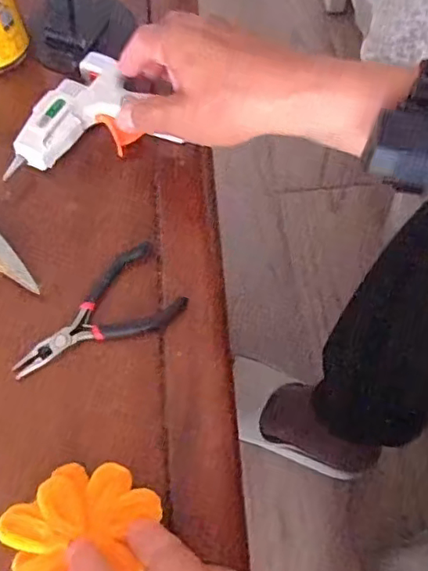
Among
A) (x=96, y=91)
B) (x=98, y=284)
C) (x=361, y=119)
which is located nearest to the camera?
(x=361, y=119)

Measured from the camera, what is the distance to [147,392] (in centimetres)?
38.1

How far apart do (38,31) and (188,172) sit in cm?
17.8

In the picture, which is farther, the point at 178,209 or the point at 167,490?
the point at 178,209

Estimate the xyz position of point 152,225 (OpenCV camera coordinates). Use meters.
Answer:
(-0.046, -0.046, 0.427)

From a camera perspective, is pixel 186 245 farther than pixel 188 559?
Yes

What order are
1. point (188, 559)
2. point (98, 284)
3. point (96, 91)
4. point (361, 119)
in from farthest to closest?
point (96, 91) → point (98, 284) → point (361, 119) → point (188, 559)

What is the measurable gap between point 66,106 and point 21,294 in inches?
5.83

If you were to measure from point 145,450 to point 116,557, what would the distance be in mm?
65

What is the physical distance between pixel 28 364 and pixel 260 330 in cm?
61.9

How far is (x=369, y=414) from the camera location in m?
0.587

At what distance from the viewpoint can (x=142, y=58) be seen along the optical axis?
402 millimetres

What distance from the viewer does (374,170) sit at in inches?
12.03

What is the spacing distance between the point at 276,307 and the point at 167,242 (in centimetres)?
55.3

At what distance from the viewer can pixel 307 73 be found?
34.1 cm

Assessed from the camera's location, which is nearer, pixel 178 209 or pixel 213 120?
pixel 213 120

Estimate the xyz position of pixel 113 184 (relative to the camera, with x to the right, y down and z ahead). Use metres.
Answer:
(-0.078, -0.079, 0.438)

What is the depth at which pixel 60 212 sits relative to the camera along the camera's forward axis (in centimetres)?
42.5

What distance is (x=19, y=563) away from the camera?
32.1 centimetres

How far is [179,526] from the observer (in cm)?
34.9

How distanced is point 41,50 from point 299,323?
23.76 inches

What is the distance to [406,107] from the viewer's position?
31.7 cm

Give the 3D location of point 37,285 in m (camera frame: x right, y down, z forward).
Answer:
(-0.122, -0.001, 0.394)
